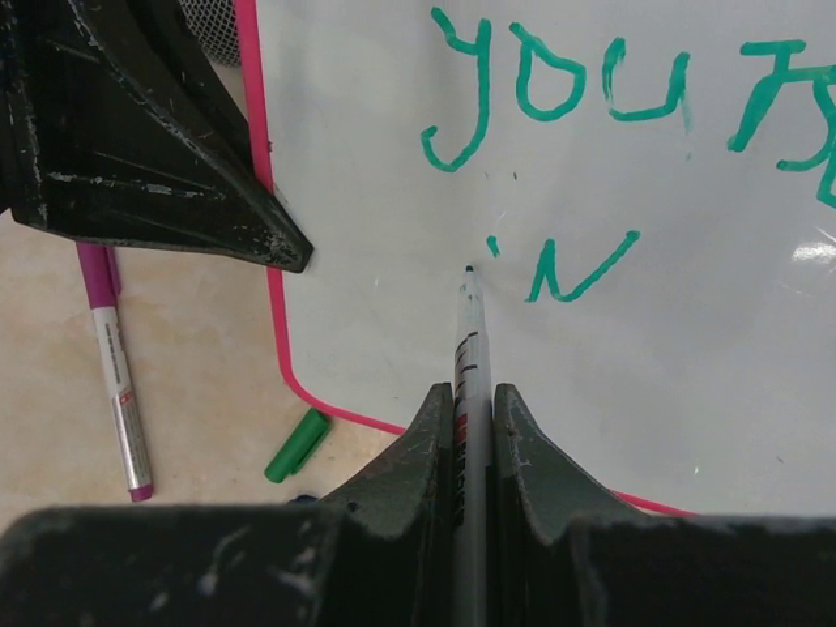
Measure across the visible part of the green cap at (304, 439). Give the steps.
Physical size ≈ 4.2 cm
Edge pixels: (274, 482), (323, 414)
Size in pixels = √((323 − 274)² + (482 − 414)²) = 84 px
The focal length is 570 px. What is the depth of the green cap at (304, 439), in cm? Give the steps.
Distance = focal length × physical size / size in pixels = 570 × 4.2 / 84 = 28.5 cm
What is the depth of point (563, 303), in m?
0.20
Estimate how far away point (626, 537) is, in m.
0.03
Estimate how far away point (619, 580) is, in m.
0.03
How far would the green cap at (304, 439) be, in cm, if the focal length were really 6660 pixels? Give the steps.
Distance = focal length × physical size / size in pixels = 6660 × 4.2 / 84 = 333.0 cm
